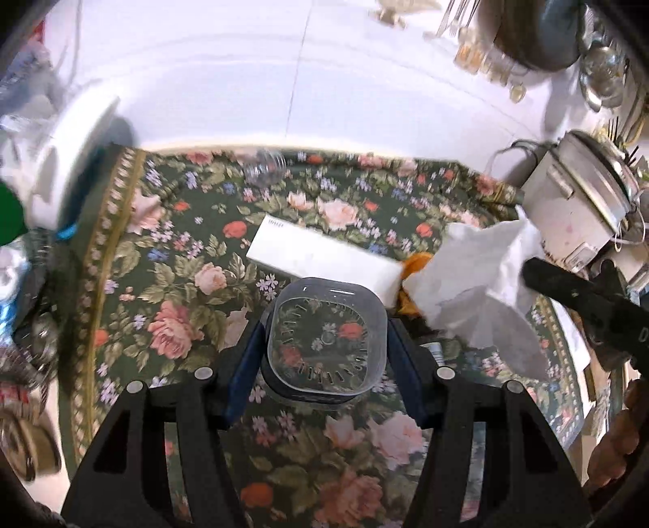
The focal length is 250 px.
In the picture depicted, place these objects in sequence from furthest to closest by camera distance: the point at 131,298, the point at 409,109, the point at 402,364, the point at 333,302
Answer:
the point at 409,109 → the point at 131,298 → the point at 333,302 → the point at 402,364

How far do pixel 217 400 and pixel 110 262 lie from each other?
0.837ft

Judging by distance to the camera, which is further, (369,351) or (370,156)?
(370,156)

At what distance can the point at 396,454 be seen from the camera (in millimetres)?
168

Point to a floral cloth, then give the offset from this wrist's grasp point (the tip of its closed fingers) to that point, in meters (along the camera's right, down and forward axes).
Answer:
(134, 293), offset (-0.194, -0.003, 0.069)

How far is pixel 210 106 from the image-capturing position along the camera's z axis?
262 millimetres

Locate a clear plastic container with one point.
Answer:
(327, 337)

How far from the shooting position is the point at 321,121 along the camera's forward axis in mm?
317

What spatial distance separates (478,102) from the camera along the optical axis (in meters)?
0.30

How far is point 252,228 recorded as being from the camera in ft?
0.92

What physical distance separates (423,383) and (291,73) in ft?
1.11

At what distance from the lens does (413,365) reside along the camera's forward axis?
8.0 cm

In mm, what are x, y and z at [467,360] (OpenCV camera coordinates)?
(163, 113, 237)

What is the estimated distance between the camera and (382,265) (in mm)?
267

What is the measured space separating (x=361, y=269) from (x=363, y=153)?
20.5 centimetres

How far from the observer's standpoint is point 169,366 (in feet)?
0.57

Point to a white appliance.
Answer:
(576,203)

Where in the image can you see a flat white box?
[321, 252]

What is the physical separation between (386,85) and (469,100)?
154 millimetres

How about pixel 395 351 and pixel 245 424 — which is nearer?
pixel 395 351

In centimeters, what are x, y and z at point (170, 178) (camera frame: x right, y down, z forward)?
(-20.9, -11.2, 27.7)
